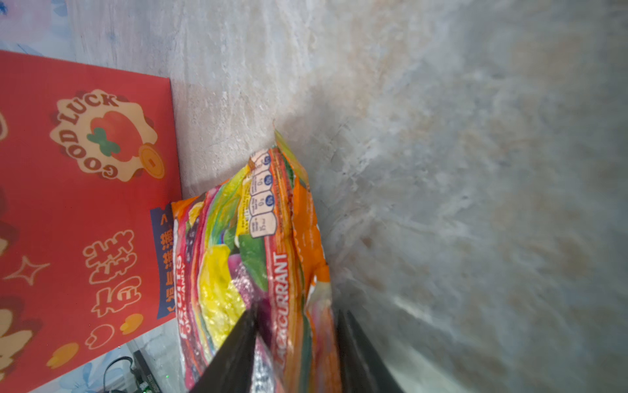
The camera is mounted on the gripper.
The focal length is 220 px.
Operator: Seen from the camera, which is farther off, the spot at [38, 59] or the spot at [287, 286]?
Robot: the spot at [38, 59]
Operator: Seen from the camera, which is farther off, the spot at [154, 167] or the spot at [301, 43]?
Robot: the spot at [154, 167]
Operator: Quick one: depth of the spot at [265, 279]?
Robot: roughly 3.2 in
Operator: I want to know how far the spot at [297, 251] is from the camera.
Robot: roughly 3.2 in
